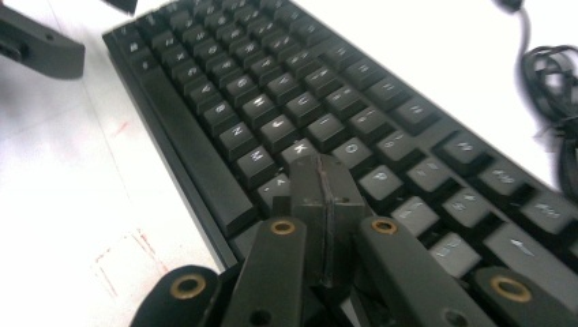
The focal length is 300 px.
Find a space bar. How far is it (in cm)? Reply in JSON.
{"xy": [225, 199], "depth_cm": 13.1}
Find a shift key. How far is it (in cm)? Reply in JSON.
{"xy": [521, 252], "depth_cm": 10.6}
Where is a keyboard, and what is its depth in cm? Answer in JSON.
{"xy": [259, 93], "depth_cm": 16.4}
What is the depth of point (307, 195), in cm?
8.2
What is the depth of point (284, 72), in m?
0.172
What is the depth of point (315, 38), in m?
0.184
